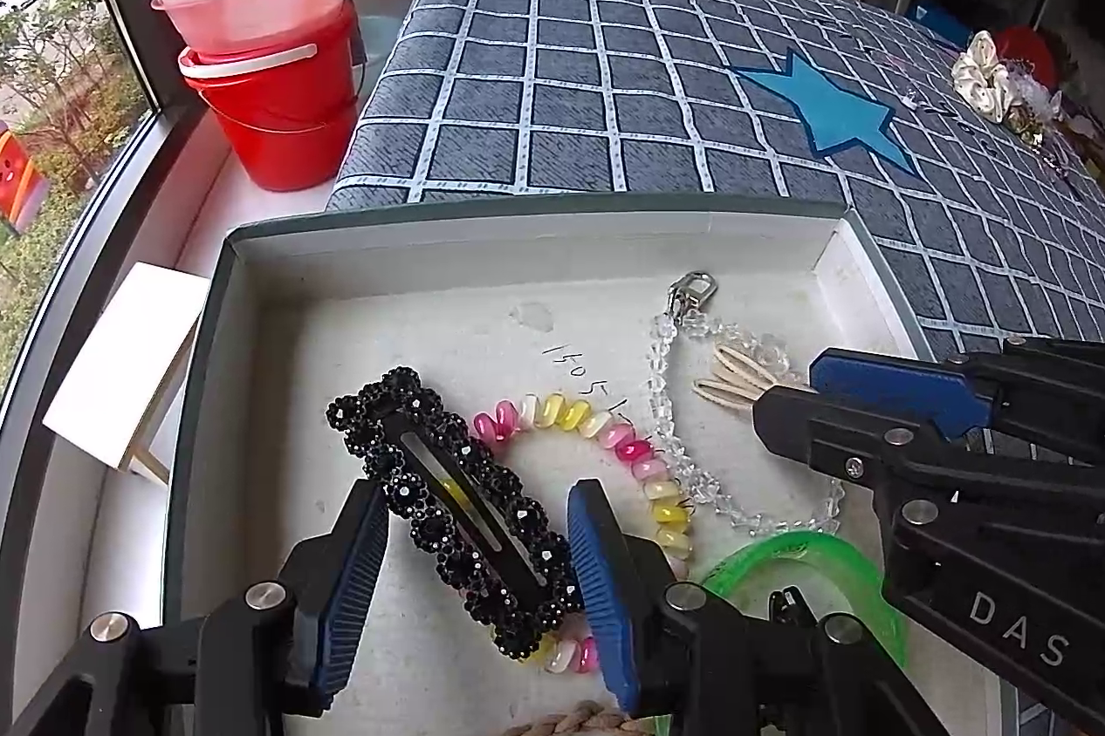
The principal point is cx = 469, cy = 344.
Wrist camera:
1. Please provide the camera-relative position of the black hair clip as an (x, y, z) triple in centimetres, using the convention x right, y down, z forward.
(-0.3, 3.3, 11.5)
